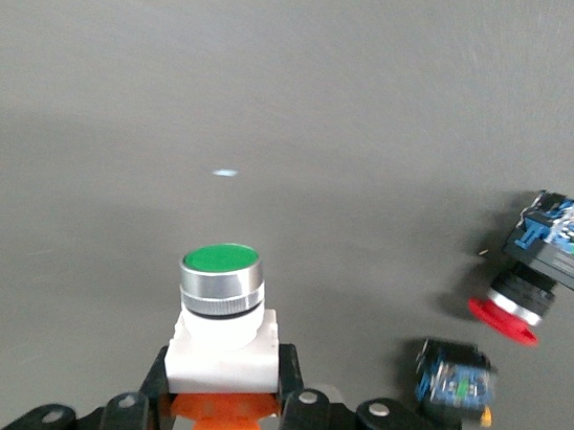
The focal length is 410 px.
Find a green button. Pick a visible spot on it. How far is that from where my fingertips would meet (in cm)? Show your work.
Where the fingertips would meet: pixel (229, 385), depth ~ 16.4 cm
Green button: pixel (220, 258), depth ~ 12.8 cm
Forward = object depth - fingertip depth = 12.8 - 16.4 = -3.6 cm
Right of the fingertips ~ 0.0 cm
Down from the fingertips ~ -5.4 cm
Distance = sqrt(forward**2 + right**2 + down**2) = sqrt((-3.6)**2 + 0.0**2 + (-5.4)**2) = 6.5 cm
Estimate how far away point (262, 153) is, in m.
0.220
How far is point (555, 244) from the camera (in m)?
0.193
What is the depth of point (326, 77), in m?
0.205
